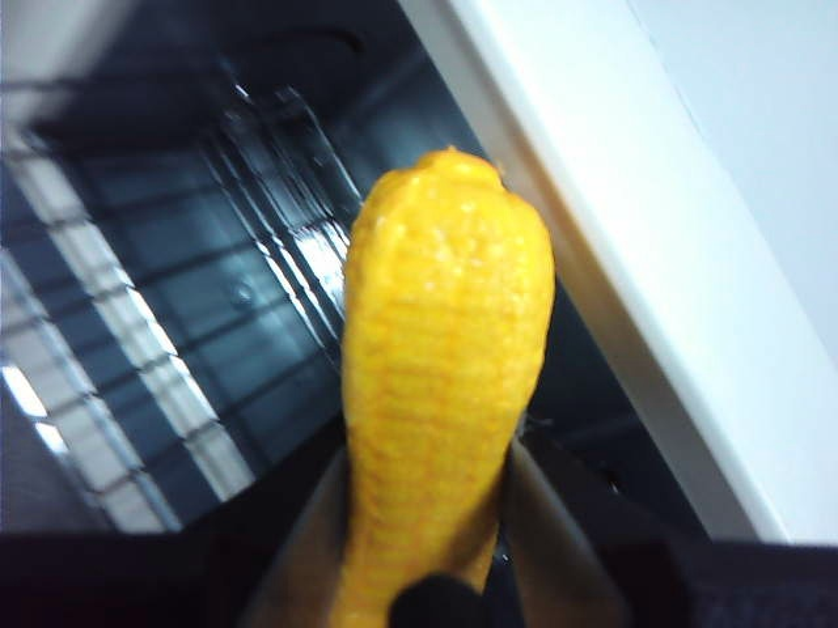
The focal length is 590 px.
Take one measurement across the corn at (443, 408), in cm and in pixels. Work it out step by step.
Actual size ≈ 7.6 cm
Opposite edges: (436, 571), (455, 150)
Apparent size = √((455 − 436)² + (571 − 150)²) = 421 px
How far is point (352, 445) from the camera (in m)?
0.106
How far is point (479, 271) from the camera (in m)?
0.094
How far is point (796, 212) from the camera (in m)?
0.289
